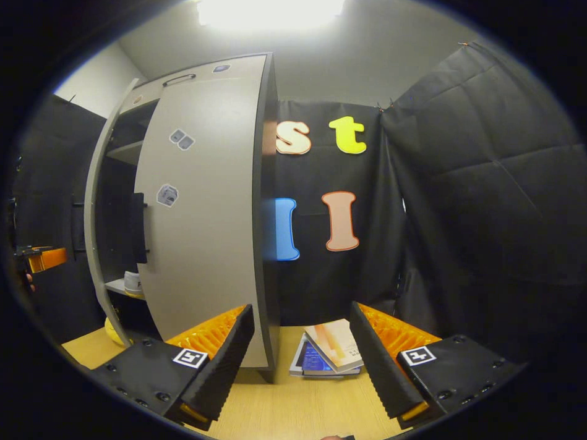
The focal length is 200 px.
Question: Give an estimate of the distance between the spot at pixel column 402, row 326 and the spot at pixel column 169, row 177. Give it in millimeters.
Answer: 426 mm

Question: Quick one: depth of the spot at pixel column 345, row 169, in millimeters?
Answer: 938 mm

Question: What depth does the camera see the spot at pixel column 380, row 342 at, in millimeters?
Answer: 81 mm

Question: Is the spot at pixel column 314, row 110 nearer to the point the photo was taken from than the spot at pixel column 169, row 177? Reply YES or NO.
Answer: NO

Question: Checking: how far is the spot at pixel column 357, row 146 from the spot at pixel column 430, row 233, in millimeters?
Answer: 621 mm

